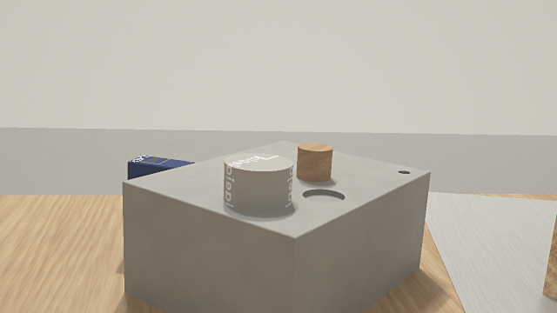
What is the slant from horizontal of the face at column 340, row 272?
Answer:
90 degrees.
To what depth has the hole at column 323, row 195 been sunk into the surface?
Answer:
0.004 m.
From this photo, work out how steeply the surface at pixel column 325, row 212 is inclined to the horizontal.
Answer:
0 degrees.
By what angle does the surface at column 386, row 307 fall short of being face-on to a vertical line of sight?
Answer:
0 degrees.
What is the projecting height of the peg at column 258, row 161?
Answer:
0.022 m.
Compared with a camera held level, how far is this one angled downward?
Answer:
14 degrees.
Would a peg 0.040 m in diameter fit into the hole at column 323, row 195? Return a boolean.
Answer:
False
